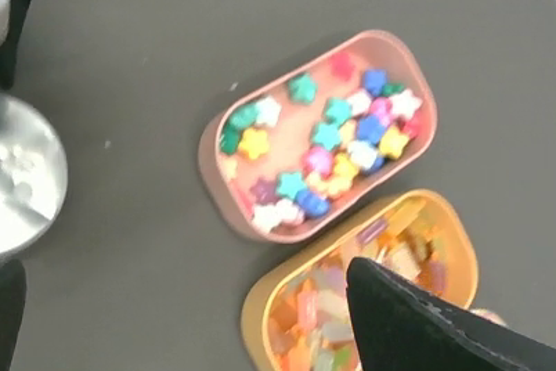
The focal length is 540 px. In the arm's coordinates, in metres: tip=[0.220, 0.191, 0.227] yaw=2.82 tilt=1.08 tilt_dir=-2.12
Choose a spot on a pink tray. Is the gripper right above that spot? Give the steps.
Pink tray: pixel (372, 49)
Spot straight below the gripper: (57, 276)
Gap right in the image ≈ 0.228 m
Gap up in the image ≈ 0.178 m
Image right, in the arm's axes = (cos(yaw), sin(yaw)) = (cos(2.82), sin(2.82)) = (-0.949, 0.316)
Image up, in the arm's axes = (-sin(yaw), cos(yaw)) = (-0.316, -0.949)
Move = gap right * image right + gap up * image up = 0.228 * (-0.949, 0.316) + 0.178 * (-0.316, -0.949) = (-0.273, -0.097) m
Goal = tip + move = (0.220, 0.191) + (-0.273, -0.097) = (-0.053, 0.094) m
Length of the move = sqrt((-0.273)^2 + (-0.097)^2) = 0.290 m
Lined up (within 0.02 m)? 0.290 >= 0.02, so no
